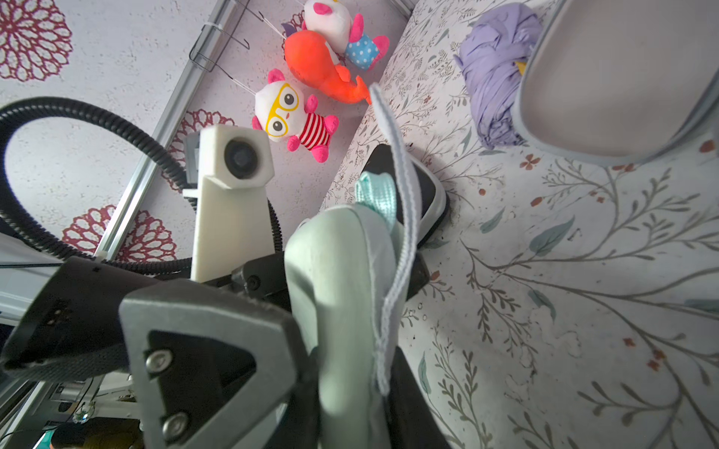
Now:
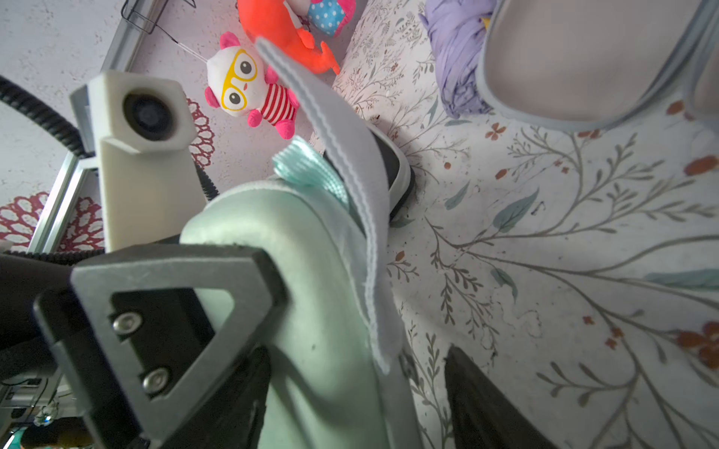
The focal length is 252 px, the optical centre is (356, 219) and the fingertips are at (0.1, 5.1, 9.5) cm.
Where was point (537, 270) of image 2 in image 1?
[575, 293]
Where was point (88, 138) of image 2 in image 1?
[192, 174]
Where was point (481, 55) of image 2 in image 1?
[517, 95]
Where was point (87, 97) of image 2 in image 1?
[198, 142]
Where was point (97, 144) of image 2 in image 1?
[200, 180]
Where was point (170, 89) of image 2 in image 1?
[259, 138]
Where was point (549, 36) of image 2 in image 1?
[582, 78]
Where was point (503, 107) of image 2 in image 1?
[538, 141]
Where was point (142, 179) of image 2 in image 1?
[228, 210]
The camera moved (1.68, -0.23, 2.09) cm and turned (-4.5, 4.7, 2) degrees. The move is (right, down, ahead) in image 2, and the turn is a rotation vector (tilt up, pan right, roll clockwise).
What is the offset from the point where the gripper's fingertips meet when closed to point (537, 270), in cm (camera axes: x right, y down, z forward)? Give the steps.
Same point in image 1: (575, 293)
Lens distortion: small
With the camera's turn undone = (575, 293) rotated by (4.5, -4.7, -2) degrees = (540, 261)
Parallax in y = 261 - 270 = -9 px, too small to triangulate
Depth ≈ 14.0 cm
Right of the camera ≈ 10.1 cm
Down from the camera ≈ 2.6 cm
From the fingertips = (right, down, depth) - fingertips = (10.1, 2.6, 14.0) - (0.1, 5.1, 9.5) = (10.0, -2.5, 4.5) cm
Is that point where the fingertips would close? no
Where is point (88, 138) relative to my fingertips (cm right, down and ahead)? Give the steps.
Same point in image 1: (192, 174)
Lens distortion: small
With the camera's turn undone = (192, 174) rotated by (4.5, -4.7, -2) degrees = (156, 156)
Parallax in x = 156 - 88 = 68 px
Pixels from centre = 156 - 356 = -200 px
Depth = (focal length * move right - pixels from centre * move ahead) / parallax = (252 * 1.68 - (-200) * 2.09) / 68 = (423.36 - (-418)) / 68 = 841.36 / 68 = 12.4 cm
Right of the camera ≈ -13.2 cm
Down from the camera ≈ -3.7 cm
From the fingertips = (right, down, depth) - fingertips = (-13.2, -3.7, 12.4) - (0.1, 5.1, 9.5) = (-13.3, -8.8, 2.9) cm
Is that point where the fingertips would close? no
